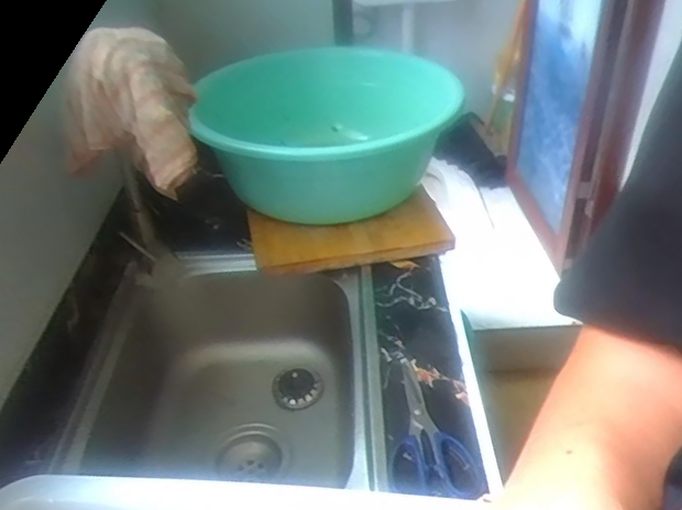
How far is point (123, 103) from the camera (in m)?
0.713
